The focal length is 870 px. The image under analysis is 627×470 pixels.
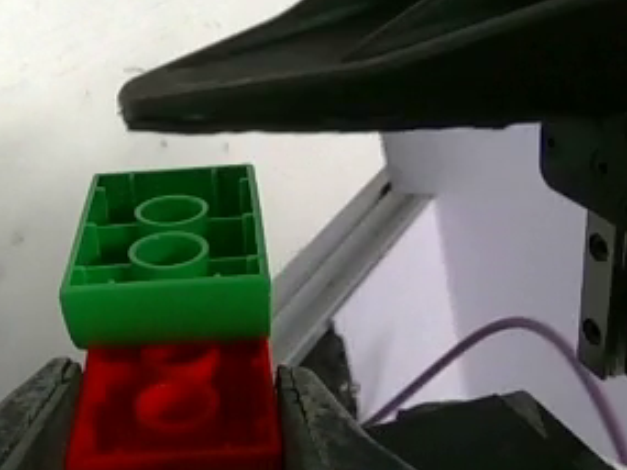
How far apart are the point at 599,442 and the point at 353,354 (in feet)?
0.91

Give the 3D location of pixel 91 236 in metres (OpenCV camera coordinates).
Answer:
(-0.039, 0.000, 0.147)

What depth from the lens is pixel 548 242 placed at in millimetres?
675

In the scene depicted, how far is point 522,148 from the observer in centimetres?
64.9

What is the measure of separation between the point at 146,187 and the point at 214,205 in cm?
1.4

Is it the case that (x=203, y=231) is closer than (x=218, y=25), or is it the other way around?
(x=203, y=231)

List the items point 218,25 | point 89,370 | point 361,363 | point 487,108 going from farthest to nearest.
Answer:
point 361,363, point 218,25, point 89,370, point 487,108

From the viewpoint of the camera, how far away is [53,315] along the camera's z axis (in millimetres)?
340

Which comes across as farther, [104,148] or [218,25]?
[218,25]

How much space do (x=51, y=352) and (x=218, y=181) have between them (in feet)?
0.66

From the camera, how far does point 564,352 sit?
0.71m

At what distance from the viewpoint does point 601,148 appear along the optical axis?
161 millimetres

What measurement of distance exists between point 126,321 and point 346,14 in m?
0.06

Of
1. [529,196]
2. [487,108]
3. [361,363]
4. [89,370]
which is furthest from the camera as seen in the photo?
[529,196]

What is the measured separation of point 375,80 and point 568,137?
2.54 inches

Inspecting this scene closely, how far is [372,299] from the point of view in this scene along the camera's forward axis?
606mm

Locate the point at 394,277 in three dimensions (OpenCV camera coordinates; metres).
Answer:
(0.058, 0.032, 0.641)

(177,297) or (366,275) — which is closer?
(177,297)

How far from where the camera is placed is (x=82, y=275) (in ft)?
0.44

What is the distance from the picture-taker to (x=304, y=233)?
527 mm

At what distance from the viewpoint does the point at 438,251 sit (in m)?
0.72

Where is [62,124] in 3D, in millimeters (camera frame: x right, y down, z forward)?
(-101, -45, 343)

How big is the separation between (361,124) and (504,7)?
1.23 inches
